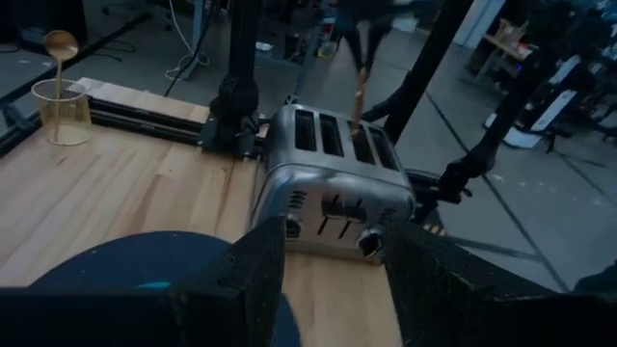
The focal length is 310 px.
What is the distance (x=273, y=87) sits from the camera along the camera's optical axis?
9.980ft

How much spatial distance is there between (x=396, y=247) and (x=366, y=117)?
0.627 m

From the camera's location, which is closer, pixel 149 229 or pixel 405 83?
pixel 149 229

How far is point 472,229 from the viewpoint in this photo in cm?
222.0

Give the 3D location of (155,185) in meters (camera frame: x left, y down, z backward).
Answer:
(0.301, 0.018, -0.604)

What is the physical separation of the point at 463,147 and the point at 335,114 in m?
2.881

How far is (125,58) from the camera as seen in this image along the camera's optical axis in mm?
2644

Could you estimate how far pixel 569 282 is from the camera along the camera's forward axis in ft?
6.862

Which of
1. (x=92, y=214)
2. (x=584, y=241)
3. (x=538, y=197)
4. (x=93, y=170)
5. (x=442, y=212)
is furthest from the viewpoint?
(x=538, y=197)

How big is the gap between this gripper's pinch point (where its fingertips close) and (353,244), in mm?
473

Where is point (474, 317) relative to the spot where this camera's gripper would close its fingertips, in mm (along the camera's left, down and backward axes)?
(-21, 7, 52)

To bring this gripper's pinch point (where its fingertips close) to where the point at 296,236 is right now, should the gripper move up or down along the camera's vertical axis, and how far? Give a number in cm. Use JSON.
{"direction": "down", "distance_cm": 8.2}

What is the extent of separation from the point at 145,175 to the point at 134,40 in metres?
2.977

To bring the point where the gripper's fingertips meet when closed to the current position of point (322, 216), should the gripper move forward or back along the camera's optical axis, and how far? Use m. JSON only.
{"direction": "forward", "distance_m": 0.406}

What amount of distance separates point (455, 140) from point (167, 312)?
11.605ft

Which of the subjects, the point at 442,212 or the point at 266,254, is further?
the point at 442,212

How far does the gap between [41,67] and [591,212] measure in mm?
4850

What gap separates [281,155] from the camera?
1.640 ft

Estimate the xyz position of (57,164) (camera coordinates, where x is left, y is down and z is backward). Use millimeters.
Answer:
(469, -22, -572)

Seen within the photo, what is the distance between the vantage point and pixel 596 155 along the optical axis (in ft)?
14.006

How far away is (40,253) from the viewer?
1.461 feet

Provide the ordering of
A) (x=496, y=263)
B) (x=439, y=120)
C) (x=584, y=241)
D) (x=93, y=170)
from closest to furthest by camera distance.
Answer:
(x=93, y=170), (x=496, y=263), (x=584, y=241), (x=439, y=120)

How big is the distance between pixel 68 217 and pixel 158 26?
139.04 inches

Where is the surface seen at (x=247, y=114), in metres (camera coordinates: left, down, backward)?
(0.142, -0.140, -0.703)

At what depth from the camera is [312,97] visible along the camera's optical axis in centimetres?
307.0

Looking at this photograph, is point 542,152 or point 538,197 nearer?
point 538,197

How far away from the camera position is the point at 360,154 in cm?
55.4
